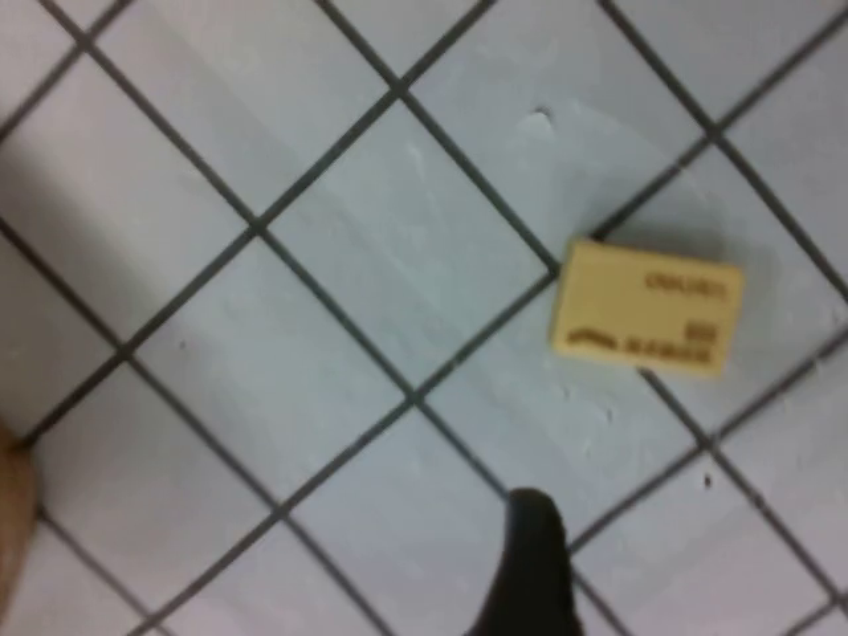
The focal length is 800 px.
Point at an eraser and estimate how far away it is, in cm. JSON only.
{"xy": [644, 306], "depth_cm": 17.4}
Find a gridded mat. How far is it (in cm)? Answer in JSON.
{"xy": [330, 265], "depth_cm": 17.8}
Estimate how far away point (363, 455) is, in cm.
18.5
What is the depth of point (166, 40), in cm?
17.1
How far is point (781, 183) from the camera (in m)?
0.173
